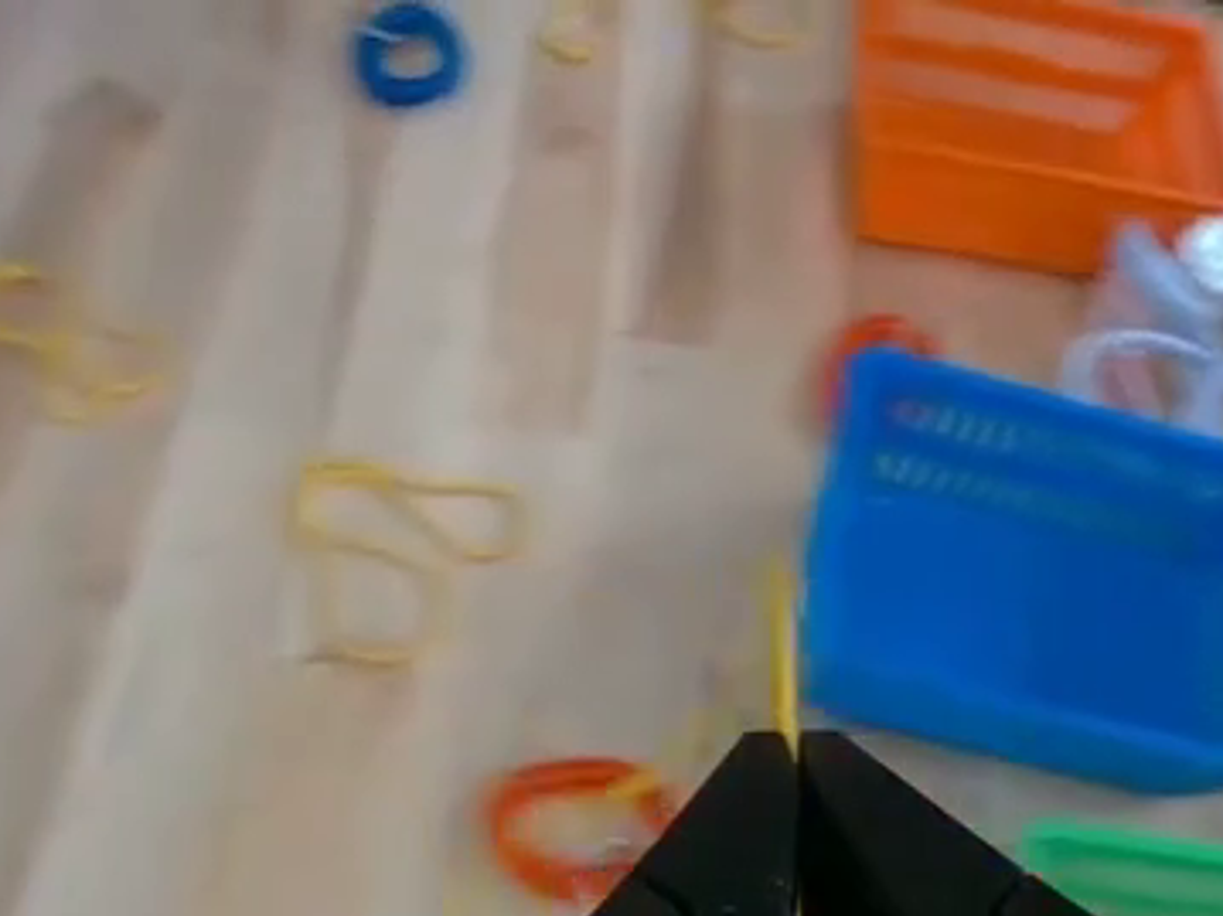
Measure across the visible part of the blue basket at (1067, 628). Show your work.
True span: about 11.5 cm
Edge pixels: (1040, 763), (1125, 415)
Span in pixels = sqrt((1125 - 1040)^2 + (763 - 415)^2) = 358 px
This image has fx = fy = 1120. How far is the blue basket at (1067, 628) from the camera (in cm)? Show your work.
Depth = focal length * true span / span in pixels = 1120 * 11.5 / 358 = 36.0 cm
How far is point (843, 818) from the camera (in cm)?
8.5
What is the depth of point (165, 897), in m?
0.296
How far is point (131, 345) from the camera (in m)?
0.376
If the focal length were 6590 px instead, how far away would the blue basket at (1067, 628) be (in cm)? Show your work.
Depth = focal length * true span / span in pixels = 6590 * 11.5 / 358 = 211.7 cm
